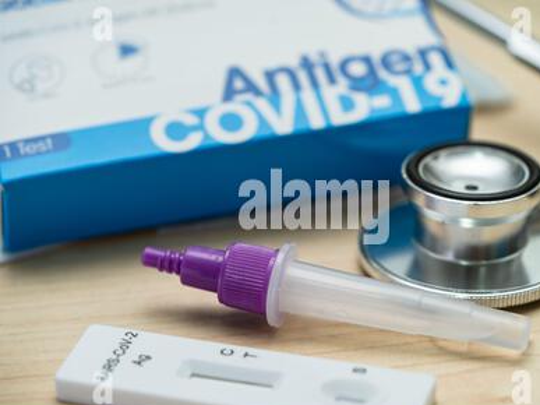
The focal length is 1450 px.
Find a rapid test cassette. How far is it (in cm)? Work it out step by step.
Pixel: (229, 381)
Opposite edges: (62, 367), (433, 395)
Apparent span = √((433 − 62)² + (395 − 367)²) = 372 px
Real span ≈ 6.9 cm
Depth = focal length × real span ÷ apparent span = 1450 × 6.9 ÷ 372 = 26.9 cm
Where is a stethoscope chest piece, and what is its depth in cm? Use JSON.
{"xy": [475, 229], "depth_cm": 29.7}
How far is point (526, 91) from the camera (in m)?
0.391
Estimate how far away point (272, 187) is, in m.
0.328
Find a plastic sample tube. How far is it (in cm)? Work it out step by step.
Pixel: (332, 293)
Opposite edges: (143, 254), (528, 335)
Apparent span = √((528 − 143)² + (335 − 254)²) = 393 px
Real span ≈ 7.7 cm
Depth = focal length × real span ÷ apparent span = 1450 × 7.7 ÷ 393 = 28.4 cm
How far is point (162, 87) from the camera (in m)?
0.325
